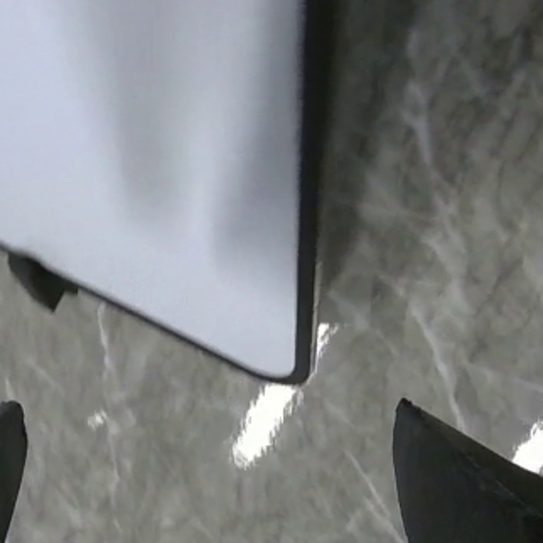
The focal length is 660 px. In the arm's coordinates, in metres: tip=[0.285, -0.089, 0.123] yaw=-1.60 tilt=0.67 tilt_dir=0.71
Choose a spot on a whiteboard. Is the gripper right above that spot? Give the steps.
Whiteboard: at (83, 98)
Going straight down, the gripper lands at: (304, 334)
Error right in the picture: about -0.043 m
Error up in the picture: about 0.067 m
Picture right, in the arm's axes = (cos(yaw), sin(yaw)) = (cos(-1.60), sin(-1.60)) = (-0.029, -1.000)
Picture up, in the arm's axes = (-sin(yaw), cos(yaw)) = (1.000, -0.029)
Move = error right * picture right + error up * picture up = -0.043 * (-0.029, -1.000) + 0.067 * (1.000, -0.029) = (0.068, 0.041) m
Goal = tip + move = (0.285, -0.089) + (0.068, 0.041) = (0.353, -0.048) m
Length of the move = sqrt(0.068^2 + 0.041^2) = 0.079 m
Lined up (within 0.02 m)? 0.079 >= 0.02, so no
